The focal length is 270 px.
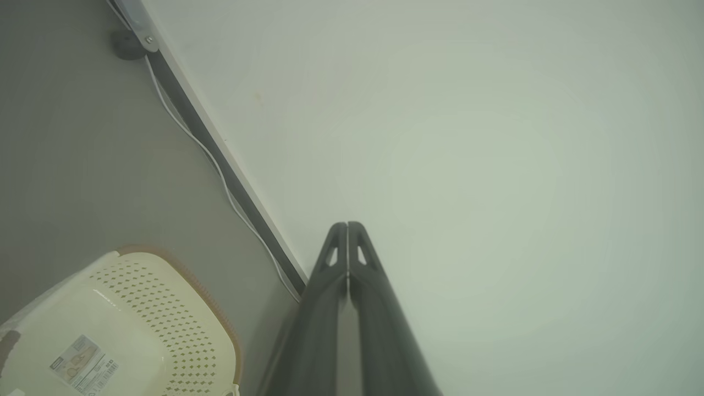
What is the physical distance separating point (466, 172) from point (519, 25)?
12.05 inches

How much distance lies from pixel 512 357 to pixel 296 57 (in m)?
1.234

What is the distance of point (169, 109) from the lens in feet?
2.049

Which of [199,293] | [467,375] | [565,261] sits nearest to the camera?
[199,293]

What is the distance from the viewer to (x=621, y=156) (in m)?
0.579

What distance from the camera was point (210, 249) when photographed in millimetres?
642

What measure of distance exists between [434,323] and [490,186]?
1.847 feet

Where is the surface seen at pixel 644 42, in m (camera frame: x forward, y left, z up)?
(0.461, -0.545, 0.313)

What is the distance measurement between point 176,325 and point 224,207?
35.0cm

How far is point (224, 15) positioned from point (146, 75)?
0.760 ft

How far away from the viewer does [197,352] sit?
18.16 inches

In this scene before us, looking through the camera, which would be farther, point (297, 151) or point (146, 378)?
point (297, 151)

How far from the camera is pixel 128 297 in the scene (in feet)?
1.355

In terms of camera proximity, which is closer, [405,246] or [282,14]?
[282,14]

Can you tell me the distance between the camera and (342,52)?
549mm

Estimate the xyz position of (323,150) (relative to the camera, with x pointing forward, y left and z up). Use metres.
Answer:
(0.672, 0.075, 0.145)

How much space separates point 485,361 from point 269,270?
912mm

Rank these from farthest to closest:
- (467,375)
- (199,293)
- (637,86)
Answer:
(467,375), (637,86), (199,293)

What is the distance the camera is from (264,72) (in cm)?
59.1

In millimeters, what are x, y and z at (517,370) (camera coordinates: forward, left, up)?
(1047, -660, -655)

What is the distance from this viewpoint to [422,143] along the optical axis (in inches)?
24.70

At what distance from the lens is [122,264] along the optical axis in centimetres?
36.9
